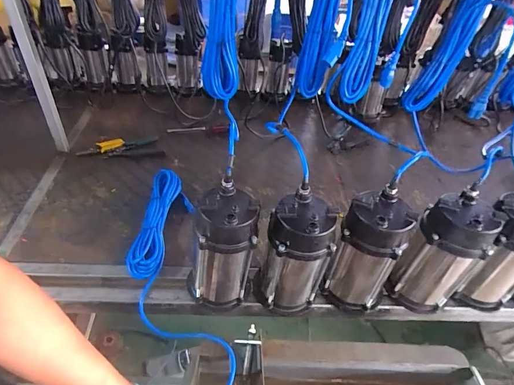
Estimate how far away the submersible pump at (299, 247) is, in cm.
69.4
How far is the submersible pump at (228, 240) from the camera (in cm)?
68.2
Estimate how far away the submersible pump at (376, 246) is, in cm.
70.7
